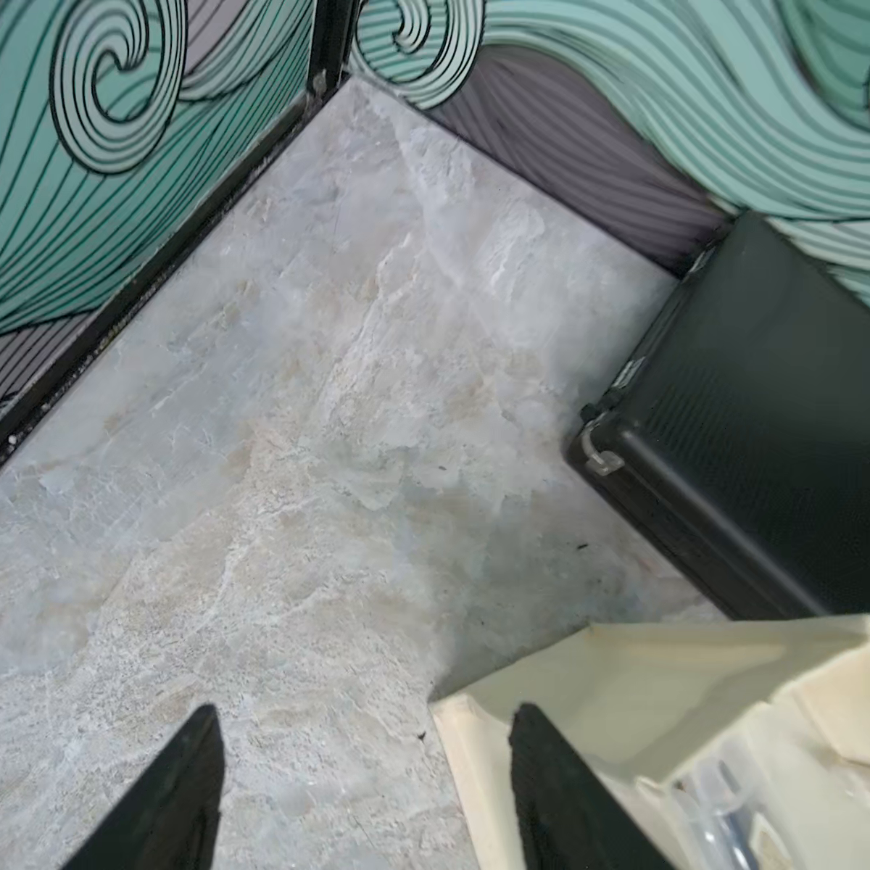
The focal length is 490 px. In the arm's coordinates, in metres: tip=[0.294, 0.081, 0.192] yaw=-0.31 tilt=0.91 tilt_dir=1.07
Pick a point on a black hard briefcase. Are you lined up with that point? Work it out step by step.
Black hard briefcase: at (757, 451)
Spot straight below the gripper: (285, 693)
Error right in the picture ≈ 0.302 m
Error up in the picture ≈ 0.137 m
Picture right, in the arm's axes = (cos(yaw), sin(yaw)) = (cos(-0.31), sin(-0.31)) = (0.952, -0.305)
Picture up, in the arm's axes = (-sin(yaw), cos(yaw)) = (0.305, 0.952)
Move = error right × picture right + error up × picture up = 0.302 × (0.952, -0.305) + 0.137 × (0.305, 0.952) = (0.329, 0.038) m
New position = tip + move = (0.294, 0.081) + (0.329, 0.038) = (0.623, 0.119) m
Length of the move = √(0.329² + 0.038²) = 0.331 m
Lined up (within 0.02 m)? 0.331 ≥ 0.02, so no
